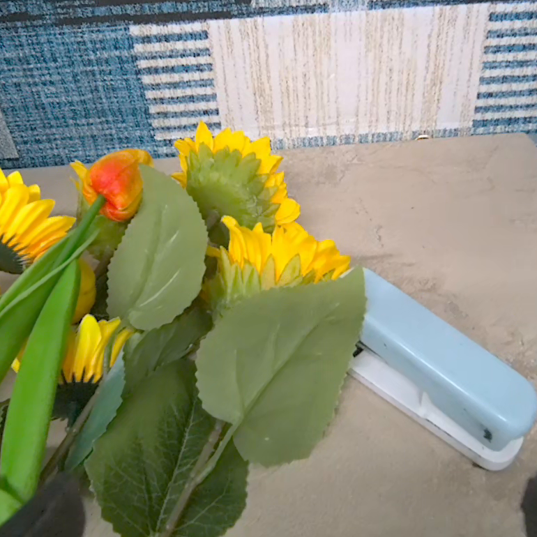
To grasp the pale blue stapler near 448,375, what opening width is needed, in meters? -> 0.047
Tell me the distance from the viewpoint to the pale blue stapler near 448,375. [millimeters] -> 210
